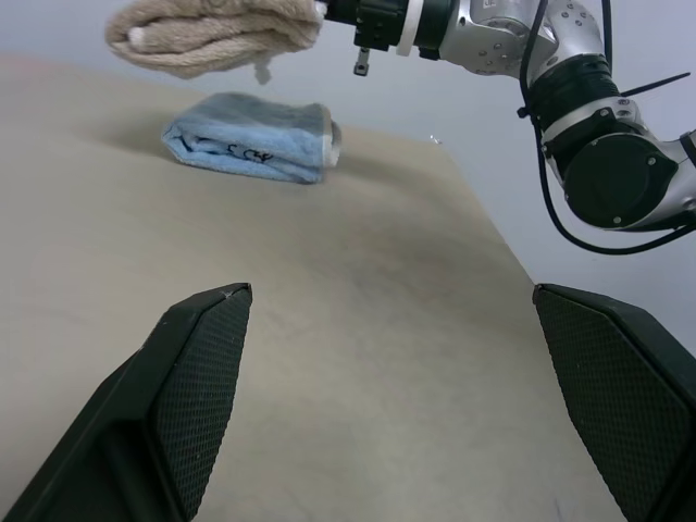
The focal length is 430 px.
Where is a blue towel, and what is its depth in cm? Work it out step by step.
Location: (251, 136)
Edges: (169, 125), (339, 147)
Apparent span = √((339 − 169)² + (147 − 125)²) = 171 px
Physical span ≈ 16.4 cm
Depth = focal length × physical span ÷ apparent span = 430 × 16.4 ÷ 171 = 41.2 cm
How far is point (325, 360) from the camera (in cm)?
21.4
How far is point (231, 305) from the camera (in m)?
0.09
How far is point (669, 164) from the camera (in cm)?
25.0
